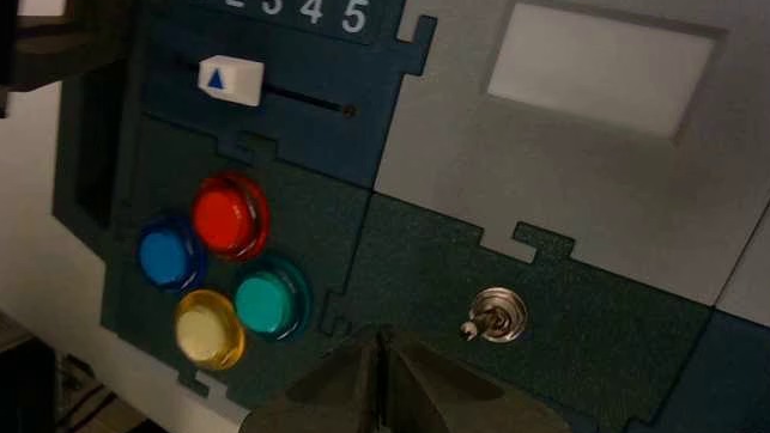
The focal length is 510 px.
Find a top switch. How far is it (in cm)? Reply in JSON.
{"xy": [230, 78], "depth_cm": 16.2}
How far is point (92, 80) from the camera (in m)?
0.202
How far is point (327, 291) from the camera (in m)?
0.177
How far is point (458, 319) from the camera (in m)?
0.160
